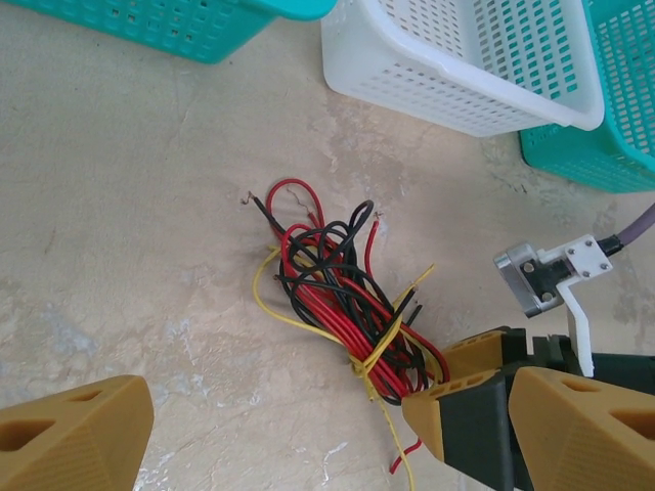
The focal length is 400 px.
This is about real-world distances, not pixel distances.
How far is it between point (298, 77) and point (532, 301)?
9.27 inches

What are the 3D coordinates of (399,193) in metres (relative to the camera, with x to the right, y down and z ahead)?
(0.066, -0.042, 0.345)

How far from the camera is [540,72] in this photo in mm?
381

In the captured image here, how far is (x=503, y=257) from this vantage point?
9.20 inches

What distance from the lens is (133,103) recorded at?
0.814ft

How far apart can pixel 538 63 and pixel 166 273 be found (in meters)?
0.388

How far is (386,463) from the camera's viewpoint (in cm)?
27.8

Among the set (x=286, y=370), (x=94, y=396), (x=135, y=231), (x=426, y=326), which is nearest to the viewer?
(x=94, y=396)

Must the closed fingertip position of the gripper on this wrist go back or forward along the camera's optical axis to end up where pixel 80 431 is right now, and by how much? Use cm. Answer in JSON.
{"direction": "back", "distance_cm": 2.4}

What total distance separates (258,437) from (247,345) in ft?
0.180

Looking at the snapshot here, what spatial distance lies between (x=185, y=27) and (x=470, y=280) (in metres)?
0.299

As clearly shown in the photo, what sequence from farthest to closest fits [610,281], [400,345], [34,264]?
[610,281], [400,345], [34,264]

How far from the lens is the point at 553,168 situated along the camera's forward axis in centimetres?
44.9

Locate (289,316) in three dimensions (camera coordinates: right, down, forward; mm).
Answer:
(-23, 49, 268)

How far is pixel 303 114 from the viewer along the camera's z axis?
12.31 inches

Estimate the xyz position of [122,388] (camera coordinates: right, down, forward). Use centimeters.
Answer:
(-4.2, 3.1, 8.3)

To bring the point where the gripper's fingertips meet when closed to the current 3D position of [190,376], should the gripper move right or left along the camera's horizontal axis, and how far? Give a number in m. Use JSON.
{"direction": "left", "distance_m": 0.077}

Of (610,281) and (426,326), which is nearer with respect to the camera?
(426,326)

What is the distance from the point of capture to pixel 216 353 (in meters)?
0.239

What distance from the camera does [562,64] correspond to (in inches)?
14.47

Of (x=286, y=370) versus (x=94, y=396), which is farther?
(x=286, y=370)

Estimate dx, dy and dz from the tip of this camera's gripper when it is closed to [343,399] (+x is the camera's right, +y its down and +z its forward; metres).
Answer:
(0.013, 0.073, 0.179)

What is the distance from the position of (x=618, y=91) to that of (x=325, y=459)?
62.8cm

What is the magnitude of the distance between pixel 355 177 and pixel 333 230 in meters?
0.064

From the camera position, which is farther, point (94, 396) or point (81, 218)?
point (81, 218)

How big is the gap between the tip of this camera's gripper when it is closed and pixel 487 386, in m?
0.147

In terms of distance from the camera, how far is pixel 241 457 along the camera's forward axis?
9.12 inches
